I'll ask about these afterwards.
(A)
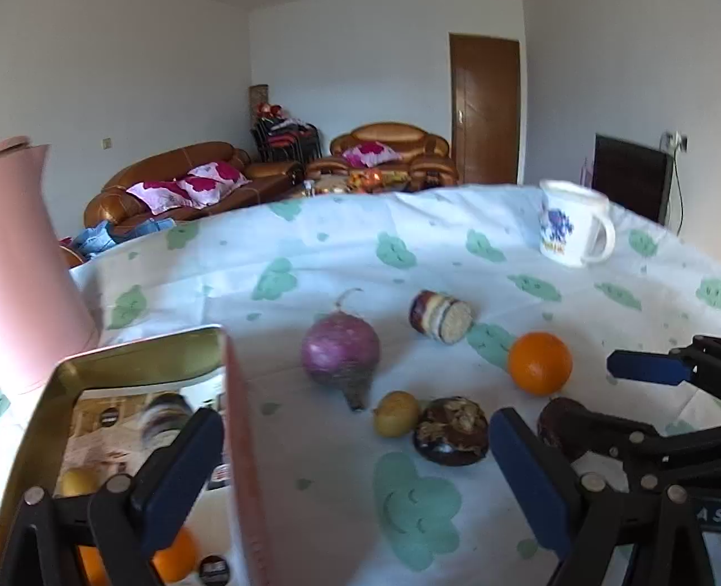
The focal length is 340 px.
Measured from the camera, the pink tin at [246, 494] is 12.9 cm away.
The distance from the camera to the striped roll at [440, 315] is 25.0 cm.
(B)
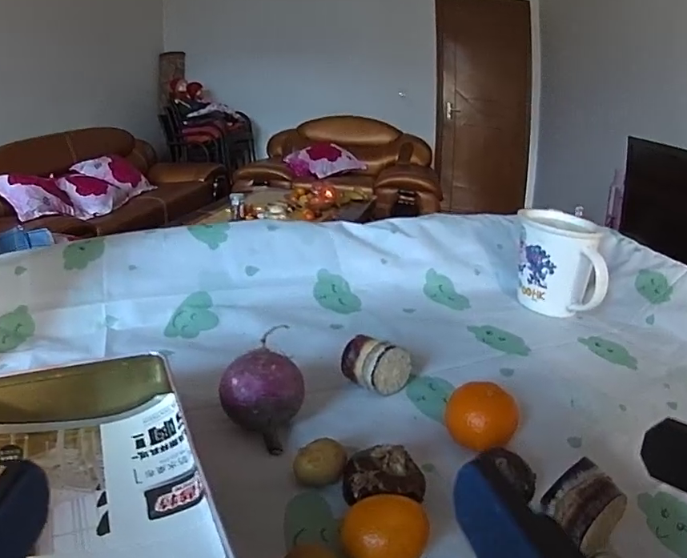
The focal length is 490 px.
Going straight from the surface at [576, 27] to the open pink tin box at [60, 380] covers 388.8 cm.
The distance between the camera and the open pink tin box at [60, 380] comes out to 26.7 cm.
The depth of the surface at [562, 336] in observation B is 44.8 cm.
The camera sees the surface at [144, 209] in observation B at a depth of 265.0 cm.
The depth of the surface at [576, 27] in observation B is 300.2 cm.
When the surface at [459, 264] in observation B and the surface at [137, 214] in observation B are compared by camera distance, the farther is the surface at [137, 214] in observation B.
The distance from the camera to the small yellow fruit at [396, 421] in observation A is 17.7 cm.
